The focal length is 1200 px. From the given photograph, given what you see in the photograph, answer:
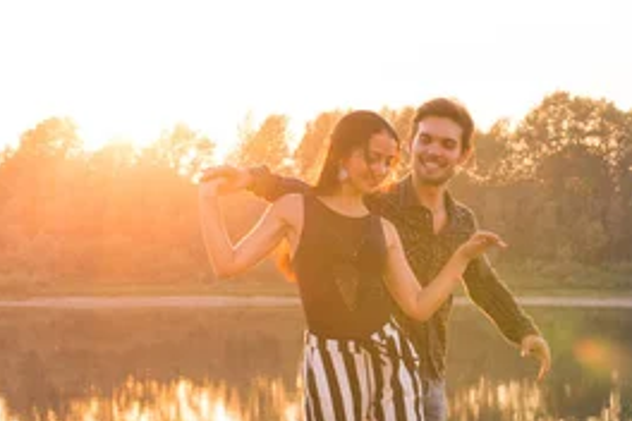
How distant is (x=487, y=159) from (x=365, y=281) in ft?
224

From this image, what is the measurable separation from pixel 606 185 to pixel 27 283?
34.5 m

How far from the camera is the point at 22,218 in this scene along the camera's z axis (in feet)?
226

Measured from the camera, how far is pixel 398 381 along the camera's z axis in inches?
159

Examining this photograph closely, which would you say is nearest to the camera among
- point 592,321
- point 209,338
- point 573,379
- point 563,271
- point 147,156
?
point 573,379

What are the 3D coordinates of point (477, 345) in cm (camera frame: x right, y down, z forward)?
(425, 355, 3140)

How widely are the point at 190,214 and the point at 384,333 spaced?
6441cm

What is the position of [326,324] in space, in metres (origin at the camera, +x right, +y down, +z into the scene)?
(0.04, 0.38, 4.00)

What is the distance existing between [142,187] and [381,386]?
6670cm

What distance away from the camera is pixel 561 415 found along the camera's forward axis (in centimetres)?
1920

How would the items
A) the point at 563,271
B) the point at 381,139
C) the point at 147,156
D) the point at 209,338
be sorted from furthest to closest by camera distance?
the point at 147,156 → the point at 563,271 → the point at 209,338 → the point at 381,139

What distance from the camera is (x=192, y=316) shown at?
44.9 m

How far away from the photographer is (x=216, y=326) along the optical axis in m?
39.6

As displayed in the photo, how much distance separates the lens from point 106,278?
2468 inches

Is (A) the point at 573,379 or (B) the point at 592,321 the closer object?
(A) the point at 573,379

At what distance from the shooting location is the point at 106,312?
162 ft

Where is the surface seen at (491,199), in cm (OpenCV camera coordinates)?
(1002, -61, 6806)

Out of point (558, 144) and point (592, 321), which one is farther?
point (558, 144)

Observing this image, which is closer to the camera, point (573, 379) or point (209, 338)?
point (573, 379)

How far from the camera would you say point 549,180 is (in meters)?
70.9

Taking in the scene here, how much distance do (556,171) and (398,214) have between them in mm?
68746

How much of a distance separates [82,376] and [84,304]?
28875 mm

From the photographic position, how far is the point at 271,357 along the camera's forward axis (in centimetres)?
2880
